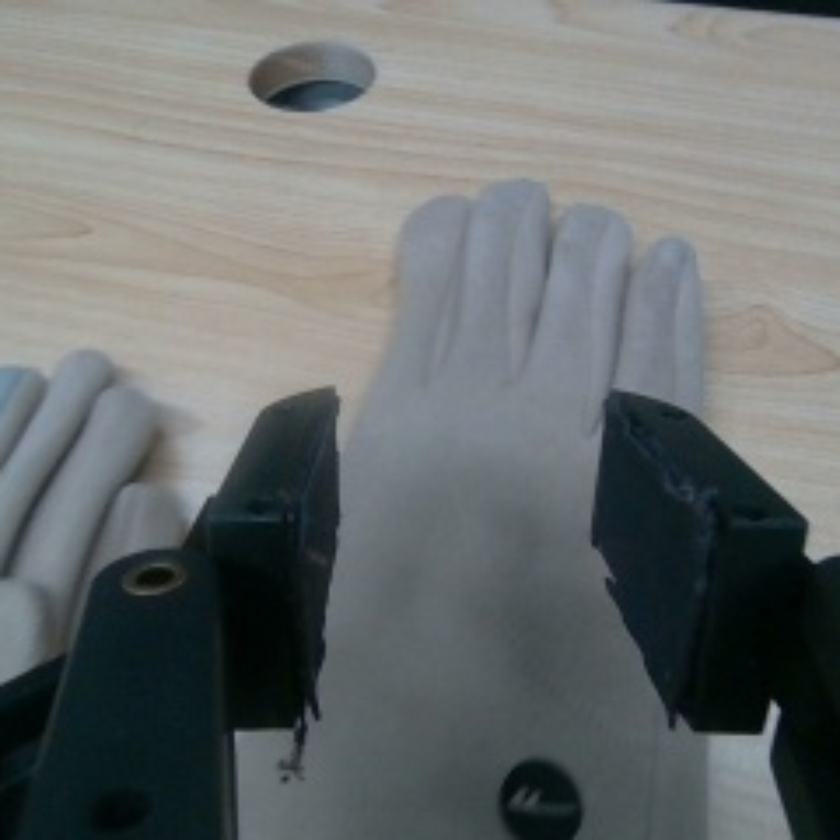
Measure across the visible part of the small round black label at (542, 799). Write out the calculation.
Real size ≈ 1.4 cm
Opposite edges: (502, 799), (579, 799)
Apparent size = 579 - 502 = 77 px
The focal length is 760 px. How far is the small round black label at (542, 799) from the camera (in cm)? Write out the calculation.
Distance = focal length · real size / apparent size = 760 · 1.4 / 77 = 13.8 cm
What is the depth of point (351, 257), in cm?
23.6
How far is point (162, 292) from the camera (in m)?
0.23
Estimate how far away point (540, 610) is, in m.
0.15
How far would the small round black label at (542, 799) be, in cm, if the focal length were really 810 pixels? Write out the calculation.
Distance = focal length · real size / apparent size = 810 · 1.4 / 77 = 14.7 cm
